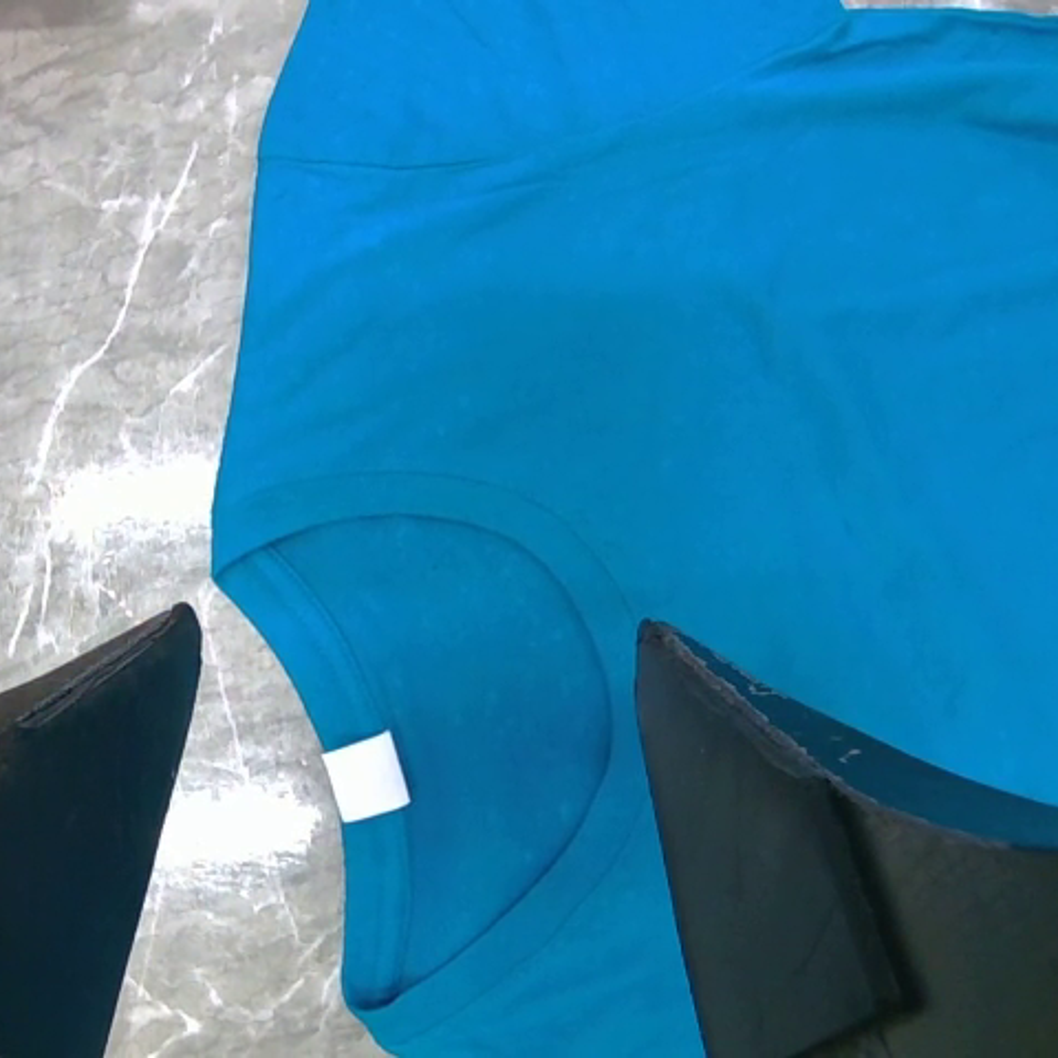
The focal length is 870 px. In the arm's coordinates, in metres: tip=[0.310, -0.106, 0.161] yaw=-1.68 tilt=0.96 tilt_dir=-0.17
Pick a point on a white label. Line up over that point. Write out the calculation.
White label: at (366, 772)
Where the gripper would land: (396, 618)
Offset right in the picture ≈ -0.010 m
Offset up in the picture ≈ -0.050 m
Picture right, in the arm's axes = (cos(yaw), sin(yaw)) = (cos(-1.68), sin(-1.68)) = (-0.109, -0.994)
Picture up, in the arm's axes = (-sin(yaw), cos(yaw)) = (0.994, -0.109)
Move = offset right × picture right + offset up × picture up = -0.010 × (-0.109, -0.994) + (-0.050) × (0.994, -0.109) = (-0.049, 0.015) m
New position = tip + move = (0.310, -0.106) + (-0.049, 0.015) = (0.261, -0.091) m
Distance to move = √((-0.049)² + 0.015²) = 0.051 m
Lined up already (within 0.02 m)? 0.051 ≥ 0.02, so no
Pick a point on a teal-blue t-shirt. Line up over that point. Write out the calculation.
Teal-blue t-shirt: at (728, 320)
Where the gripper would land: (396, 618)
Offset right in the picture ≈ 0.116 m
Offset up in the picture ≈ 0.106 m
Picture right, in the arm's axes = (cos(yaw), sin(yaw)) = (cos(-1.68), sin(-1.68)) = (-0.109, -0.994)
Picture up, in the arm's axes = (-sin(yaw), cos(yaw)) = (0.994, -0.109)
Move = offset right × picture right + offset up × picture up = 0.116 × (-0.109, -0.994) + 0.106 × (0.994, -0.109) = (0.093, -0.127) m
New position = tip + move = (0.310, -0.106) + (0.093, -0.127) = (0.403, -0.233) m
Distance to move = √(0.093² + (-0.127)²) = 0.157 m
Lined up already (within 0.02 m)? 0.157 ≥ 0.02, so no
